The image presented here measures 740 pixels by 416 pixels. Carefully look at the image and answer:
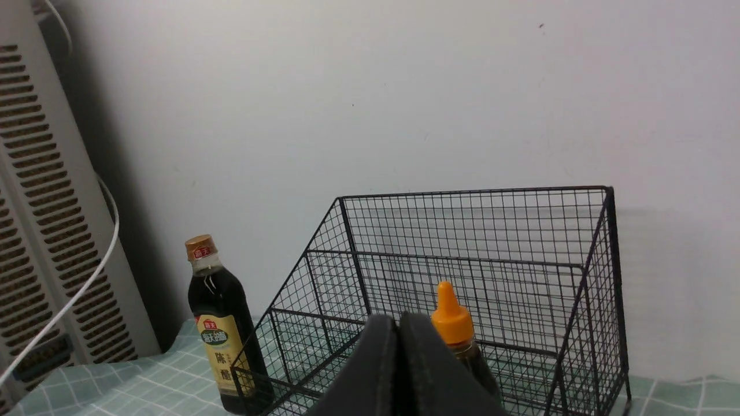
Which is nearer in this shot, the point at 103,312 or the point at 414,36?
the point at 414,36

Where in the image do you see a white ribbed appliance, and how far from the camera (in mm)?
(40, 231), 912 mm

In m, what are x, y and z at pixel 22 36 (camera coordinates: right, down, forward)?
(-0.619, -0.313, 0.905)

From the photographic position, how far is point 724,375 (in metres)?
0.561

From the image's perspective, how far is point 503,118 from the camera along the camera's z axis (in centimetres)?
58.8

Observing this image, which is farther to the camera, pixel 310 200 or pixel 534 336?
pixel 310 200

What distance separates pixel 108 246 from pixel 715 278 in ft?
3.232

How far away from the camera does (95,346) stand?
0.990 m

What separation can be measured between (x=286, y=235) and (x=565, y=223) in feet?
1.518

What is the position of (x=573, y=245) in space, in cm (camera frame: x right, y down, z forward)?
(21.8, 3.1, 59.6)

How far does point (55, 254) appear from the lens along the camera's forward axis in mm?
931

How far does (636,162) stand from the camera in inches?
20.78

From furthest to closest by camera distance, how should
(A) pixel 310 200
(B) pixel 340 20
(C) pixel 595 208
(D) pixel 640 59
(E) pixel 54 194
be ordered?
(E) pixel 54 194, (A) pixel 310 200, (B) pixel 340 20, (C) pixel 595 208, (D) pixel 640 59

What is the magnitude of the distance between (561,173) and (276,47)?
0.423 metres

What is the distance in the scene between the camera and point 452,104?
61.6cm

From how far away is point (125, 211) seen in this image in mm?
1139

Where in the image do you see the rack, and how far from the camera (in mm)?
(473,242), 670 mm

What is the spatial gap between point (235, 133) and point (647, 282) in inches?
24.69

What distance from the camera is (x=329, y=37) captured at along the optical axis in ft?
2.225
